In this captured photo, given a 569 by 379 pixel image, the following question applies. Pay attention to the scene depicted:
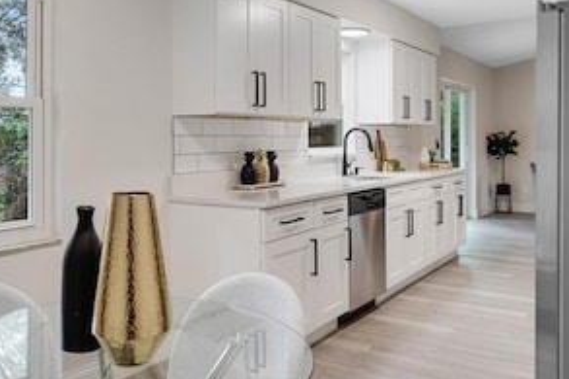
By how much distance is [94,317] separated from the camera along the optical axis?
1434 millimetres

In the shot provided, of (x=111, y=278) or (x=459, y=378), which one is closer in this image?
(x=111, y=278)

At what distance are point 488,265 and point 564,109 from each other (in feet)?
12.9

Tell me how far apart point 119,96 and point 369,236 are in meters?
2.11

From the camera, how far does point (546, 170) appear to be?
2.52 m

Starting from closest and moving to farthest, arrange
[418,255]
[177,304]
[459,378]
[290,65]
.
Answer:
[177,304] < [459,378] < [290,65] < [418,255]

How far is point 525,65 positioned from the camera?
33.7 ft

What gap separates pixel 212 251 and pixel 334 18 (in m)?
2.25

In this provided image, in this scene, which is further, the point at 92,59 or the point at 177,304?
the point at 92,59

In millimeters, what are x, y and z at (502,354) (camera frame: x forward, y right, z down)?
(3640, 1265, 950)

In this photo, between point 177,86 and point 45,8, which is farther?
point 177,86

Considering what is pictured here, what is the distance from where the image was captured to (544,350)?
2570mm

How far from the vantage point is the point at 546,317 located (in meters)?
2.55

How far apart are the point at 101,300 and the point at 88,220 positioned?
0.25 m

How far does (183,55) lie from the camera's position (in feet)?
11.0

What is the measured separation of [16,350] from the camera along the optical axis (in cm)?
161

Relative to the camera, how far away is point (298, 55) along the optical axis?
4.07 m

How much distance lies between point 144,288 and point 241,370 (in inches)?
16.8

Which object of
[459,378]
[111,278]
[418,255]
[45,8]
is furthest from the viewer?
[418,255]

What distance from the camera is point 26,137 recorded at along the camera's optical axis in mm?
2671

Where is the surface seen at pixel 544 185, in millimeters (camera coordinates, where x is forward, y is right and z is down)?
(2525, 1084, -31)

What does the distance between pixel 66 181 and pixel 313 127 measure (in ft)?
8.81

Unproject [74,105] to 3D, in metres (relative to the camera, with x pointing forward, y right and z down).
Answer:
(2.78, -1.07, -0.43)
